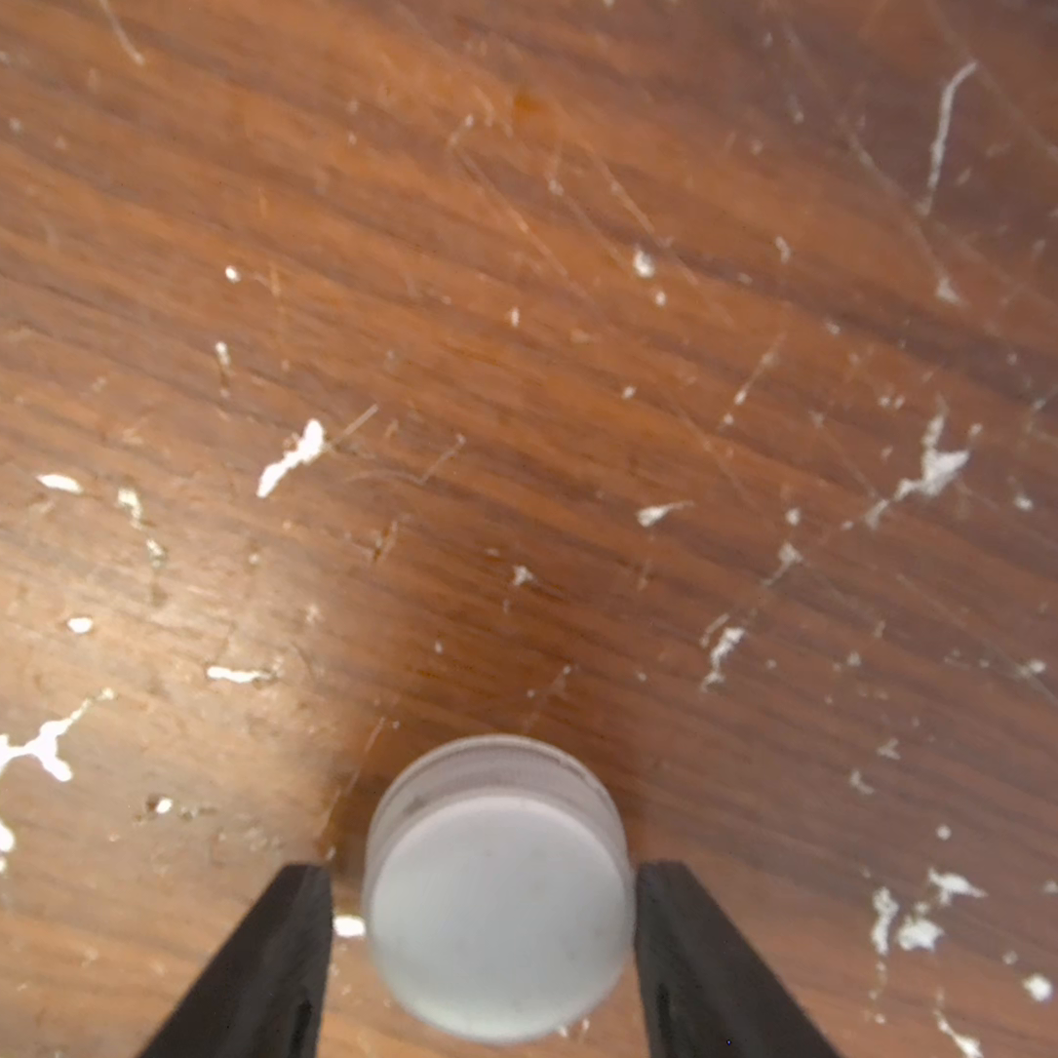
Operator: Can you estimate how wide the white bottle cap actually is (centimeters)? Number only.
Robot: 3.6
